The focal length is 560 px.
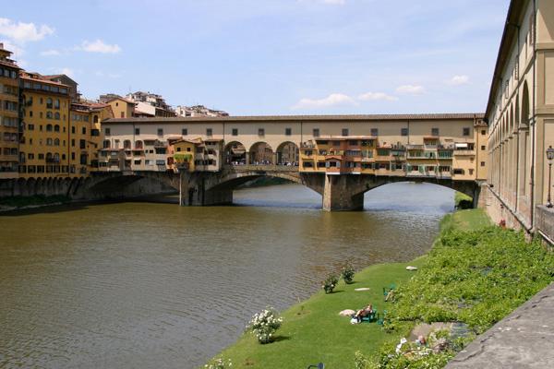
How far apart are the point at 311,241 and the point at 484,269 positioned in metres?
21.4

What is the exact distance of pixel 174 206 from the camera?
64.6 metres

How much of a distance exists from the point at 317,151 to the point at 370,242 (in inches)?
890

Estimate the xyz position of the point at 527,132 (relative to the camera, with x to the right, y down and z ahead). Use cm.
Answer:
(1028, -214, 2280)

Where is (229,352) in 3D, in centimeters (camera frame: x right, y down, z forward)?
(-135, 478, 1577)

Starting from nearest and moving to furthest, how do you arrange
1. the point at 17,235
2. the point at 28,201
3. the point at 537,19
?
the point at 537,19
the point at 17,235
the point at 28,201

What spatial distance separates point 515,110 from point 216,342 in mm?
17916

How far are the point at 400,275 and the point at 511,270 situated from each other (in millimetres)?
7963

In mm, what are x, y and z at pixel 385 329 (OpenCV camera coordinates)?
(3028, 4059, 15523)

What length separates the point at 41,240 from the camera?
3891cm

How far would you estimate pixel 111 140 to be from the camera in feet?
232

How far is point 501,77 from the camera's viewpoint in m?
36.3

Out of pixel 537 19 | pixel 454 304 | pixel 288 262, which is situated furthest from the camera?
pixel 288 262

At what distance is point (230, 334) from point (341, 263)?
45.0 ft

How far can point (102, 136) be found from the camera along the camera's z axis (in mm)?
71062

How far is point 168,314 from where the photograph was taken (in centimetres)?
2161

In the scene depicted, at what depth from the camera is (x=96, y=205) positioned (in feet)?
212

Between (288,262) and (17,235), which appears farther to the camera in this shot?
(17,235)

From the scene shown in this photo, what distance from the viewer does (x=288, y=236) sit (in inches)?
1657

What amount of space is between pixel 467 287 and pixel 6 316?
1656 cm

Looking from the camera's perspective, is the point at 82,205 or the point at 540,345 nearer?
the point at 540,345

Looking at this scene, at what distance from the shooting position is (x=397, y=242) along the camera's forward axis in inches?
1553
